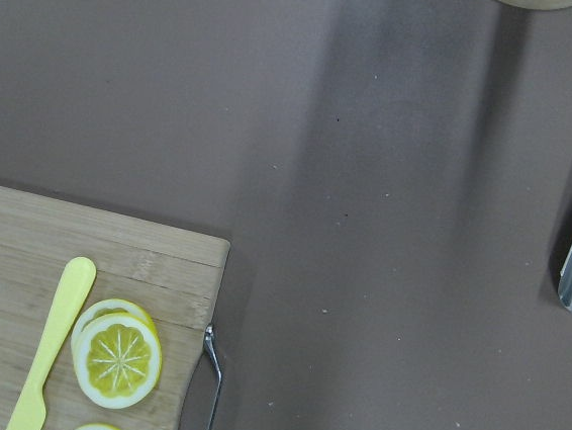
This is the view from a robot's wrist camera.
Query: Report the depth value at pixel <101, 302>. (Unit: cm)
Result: 32.2
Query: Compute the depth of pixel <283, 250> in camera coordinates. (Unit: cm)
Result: 34.4
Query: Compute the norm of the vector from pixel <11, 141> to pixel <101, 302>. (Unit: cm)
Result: 15.6
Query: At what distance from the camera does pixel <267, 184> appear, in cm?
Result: 35.1
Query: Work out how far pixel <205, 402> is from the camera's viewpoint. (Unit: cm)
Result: 33.1
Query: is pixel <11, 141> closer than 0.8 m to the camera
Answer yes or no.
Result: yes
